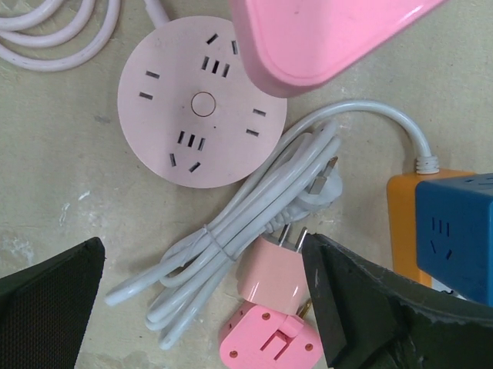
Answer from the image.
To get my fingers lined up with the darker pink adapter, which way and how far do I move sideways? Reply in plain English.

0.038 m right or so.

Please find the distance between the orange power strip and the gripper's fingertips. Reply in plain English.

It's 0.151 m.

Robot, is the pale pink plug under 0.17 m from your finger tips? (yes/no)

Yes.

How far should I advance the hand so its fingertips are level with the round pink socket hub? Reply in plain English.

Around 0.087 m to go.

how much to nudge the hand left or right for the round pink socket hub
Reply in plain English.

Maybe 0.010 m left.

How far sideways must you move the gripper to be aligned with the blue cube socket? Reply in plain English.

Probably 0.130 m right.

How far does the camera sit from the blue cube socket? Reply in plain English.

The depth is 0.155 m.

